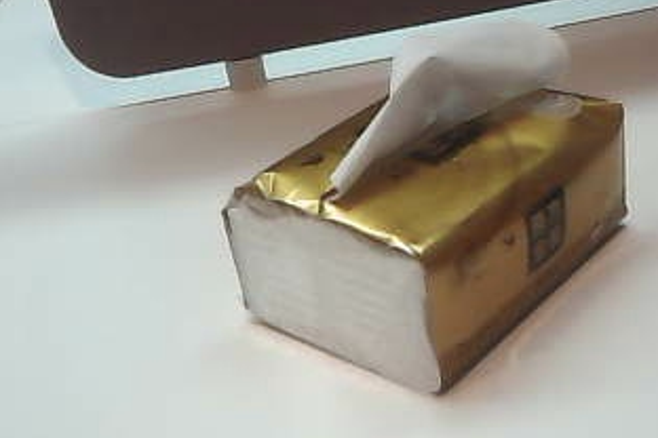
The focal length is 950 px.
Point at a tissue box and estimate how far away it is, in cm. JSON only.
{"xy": [403, 276], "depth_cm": 31.1}
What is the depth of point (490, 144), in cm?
35.6
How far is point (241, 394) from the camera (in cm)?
34.9
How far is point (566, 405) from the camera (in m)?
0.322
